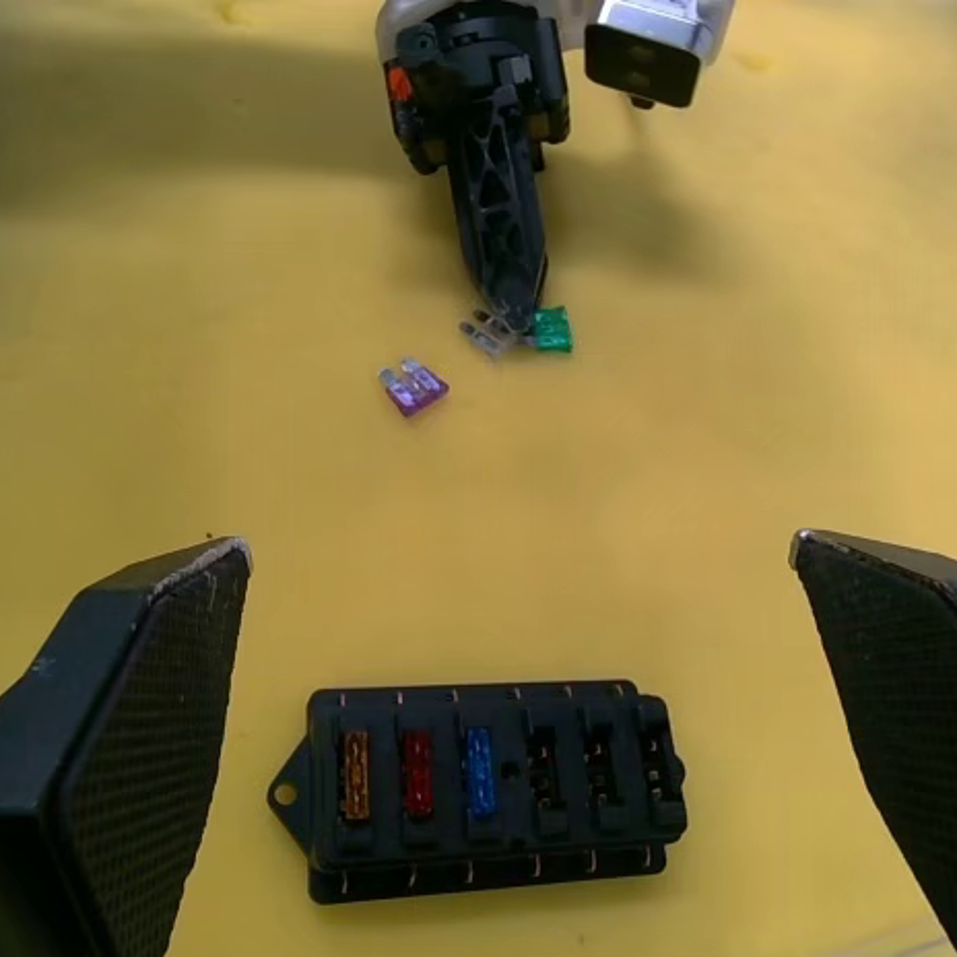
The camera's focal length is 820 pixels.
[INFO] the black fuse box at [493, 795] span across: 4.9 centimeters
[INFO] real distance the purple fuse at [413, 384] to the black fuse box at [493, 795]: 13.7 centimeters
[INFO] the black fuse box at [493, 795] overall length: 10.5 centimeters
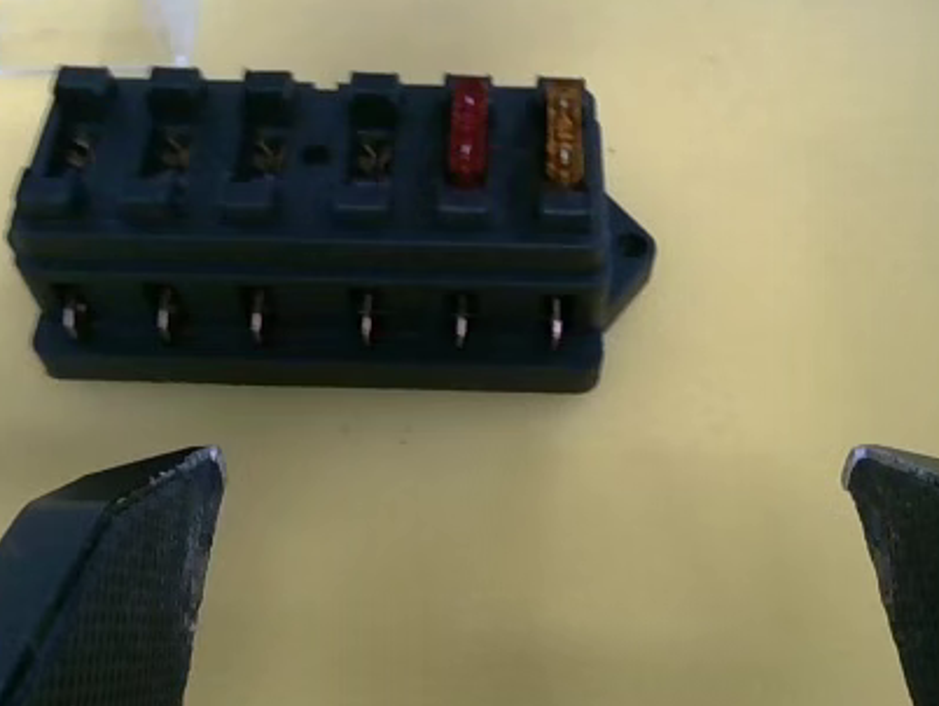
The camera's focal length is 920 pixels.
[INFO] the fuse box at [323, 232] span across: 4.8 centimeters
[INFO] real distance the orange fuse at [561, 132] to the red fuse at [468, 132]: 1.4 centimeters
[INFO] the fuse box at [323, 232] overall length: 10.2 centimeters
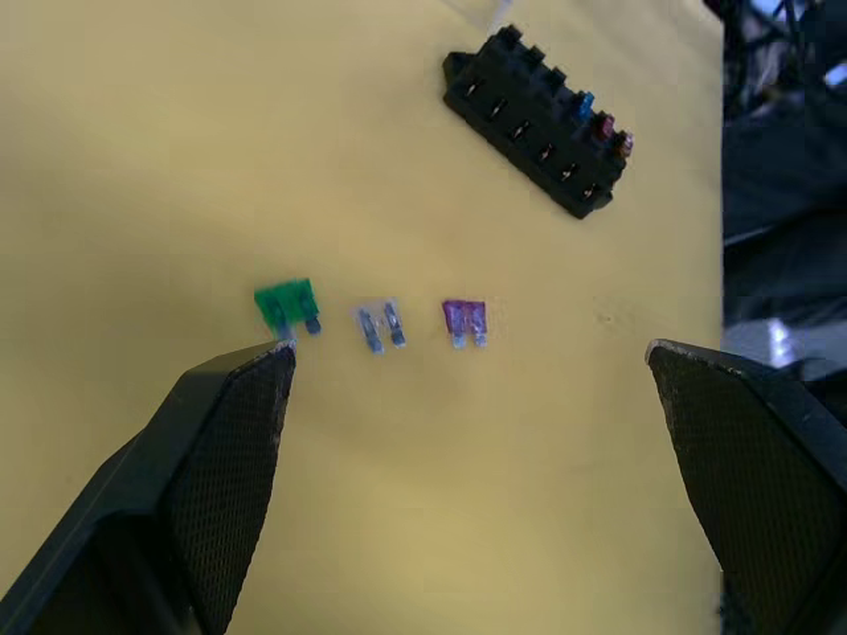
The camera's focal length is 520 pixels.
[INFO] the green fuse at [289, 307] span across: 1.7 centimeters
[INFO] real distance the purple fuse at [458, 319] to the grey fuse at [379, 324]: 3.2 centimeters
